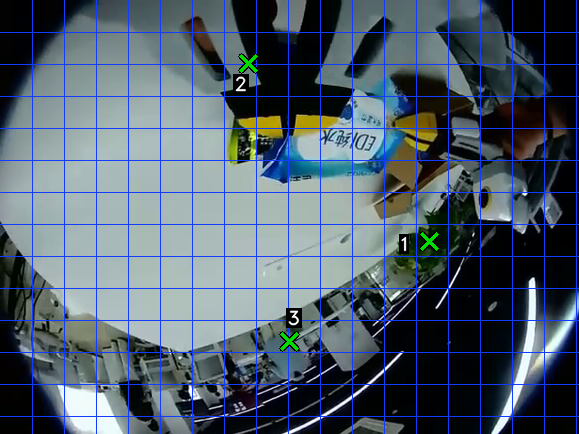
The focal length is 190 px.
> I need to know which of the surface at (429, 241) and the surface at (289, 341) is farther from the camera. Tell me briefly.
The surface at (289, 341).
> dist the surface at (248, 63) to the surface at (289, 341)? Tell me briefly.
About 110.6 inches.
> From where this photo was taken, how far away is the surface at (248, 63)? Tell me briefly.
Depth: 1.9 inches.
